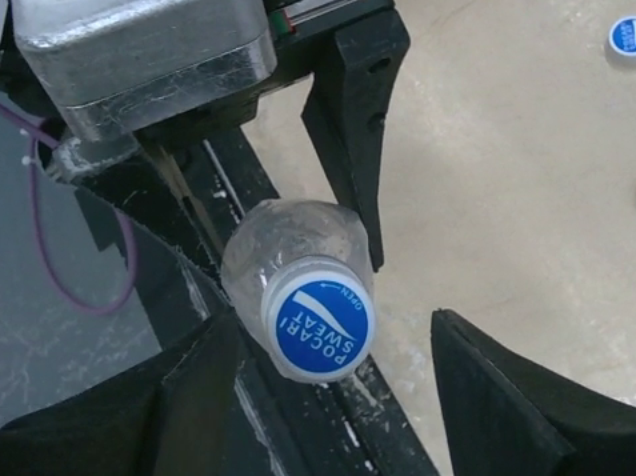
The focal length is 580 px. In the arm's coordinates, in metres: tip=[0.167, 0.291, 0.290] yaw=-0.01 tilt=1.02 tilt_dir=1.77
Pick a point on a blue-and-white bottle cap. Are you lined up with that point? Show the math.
Blue-and-white bottle cap: at (319, 316)
Where the gripper would land if lowered vertically: (343, 323)
Error right in the picture ≈ -0.006 m
Error up in the picture ≈ 0.002 m
Picture right, in the arm's axes = (cos(yaw), sin(yaw)) = (cos(-0.01), sin(-0.01)) = (1.000, -0.010)
Picture up, in the arm's axes = (-sin(yaw), cos(yaw)) = (0.010, 1.000)
Move = error right × picture right + error up × picture up = -0.006 × (1.000, -0.010) + 0.002 × (0.010, 1.000) = (-0.006, 0.002) m
Goal = tip + move = (0.167, 0.291) + (-0.006, 0.002) = (0.161, 0.293) m
Length of the move = √((-0.006)² + 0.002²) = 0.006 m
Lined up (within 0.02 m)? 0.006 < 0.02, so yes
